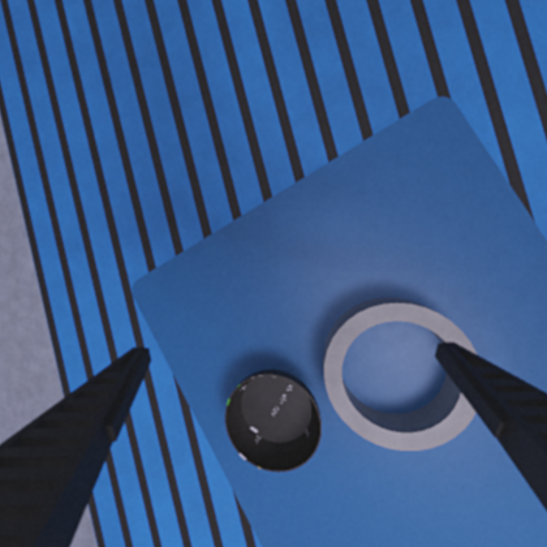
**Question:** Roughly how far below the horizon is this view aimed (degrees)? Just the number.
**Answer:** 81

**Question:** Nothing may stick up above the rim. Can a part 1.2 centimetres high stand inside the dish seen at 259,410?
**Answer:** Yes

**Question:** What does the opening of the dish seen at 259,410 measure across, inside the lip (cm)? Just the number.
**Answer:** 6.9

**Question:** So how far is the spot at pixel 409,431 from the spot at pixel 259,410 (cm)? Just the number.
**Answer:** 10.9

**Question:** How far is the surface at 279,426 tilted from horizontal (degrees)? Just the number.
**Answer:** 0

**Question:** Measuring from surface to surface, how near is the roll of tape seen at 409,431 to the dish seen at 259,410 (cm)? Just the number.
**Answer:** 1.1

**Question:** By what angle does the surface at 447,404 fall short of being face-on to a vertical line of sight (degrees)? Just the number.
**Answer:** 89

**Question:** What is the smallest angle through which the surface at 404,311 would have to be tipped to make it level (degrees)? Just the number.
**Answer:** 1

